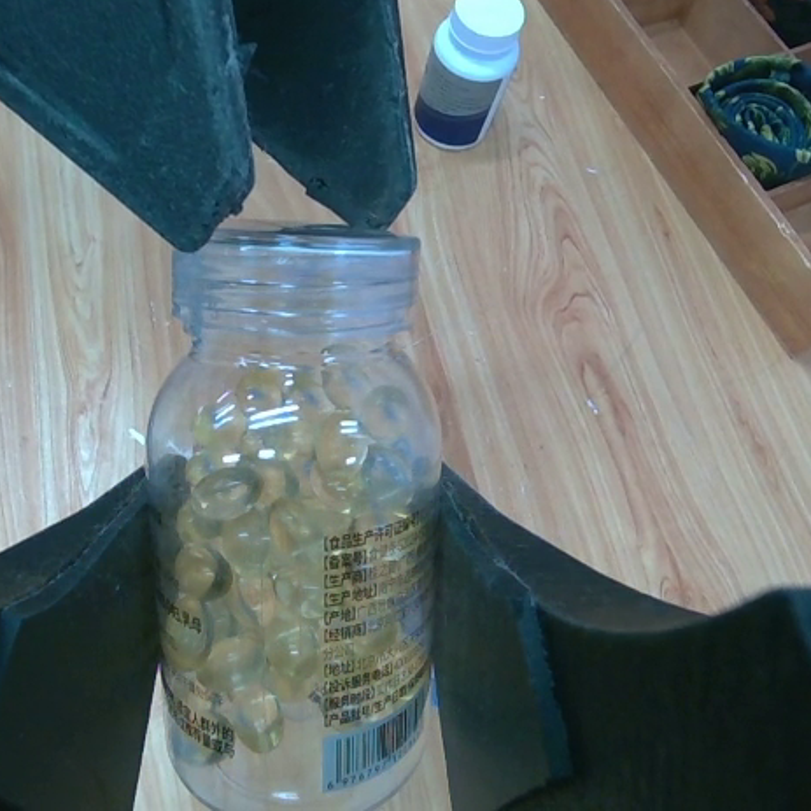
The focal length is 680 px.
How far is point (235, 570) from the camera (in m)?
0.098
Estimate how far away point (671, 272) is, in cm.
42.3
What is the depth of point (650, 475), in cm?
37.5
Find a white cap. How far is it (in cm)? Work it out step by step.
Position in the image: (487, 14)
Endpoints: (454, 7), (521, 30)
Apparent size = sqrt((521 - 454)**2 + (30 - 7)**2) = 71 px
Actual size ~ 3.8 cm
Distance = focal length * actual size / apparent size = 680 * 3.8 / 71 = 36.4 cm
